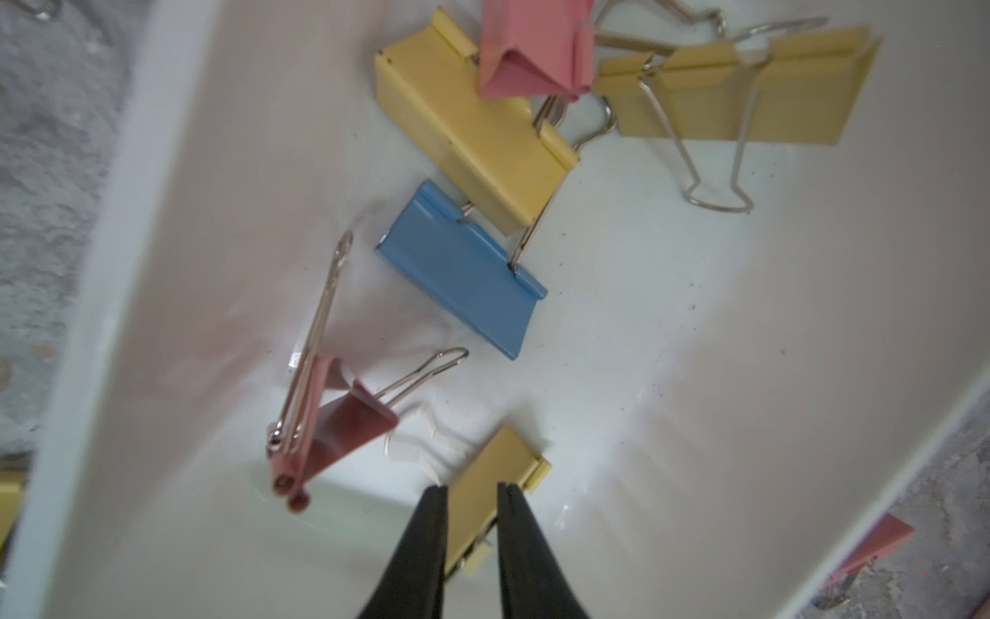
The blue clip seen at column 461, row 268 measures twenty-six millimetres across.
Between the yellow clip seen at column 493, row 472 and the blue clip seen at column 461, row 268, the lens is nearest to the blue clip.
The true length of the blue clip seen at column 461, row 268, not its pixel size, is fifty millimetres.
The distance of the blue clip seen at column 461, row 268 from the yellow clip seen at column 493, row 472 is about seventy-six millimetres.
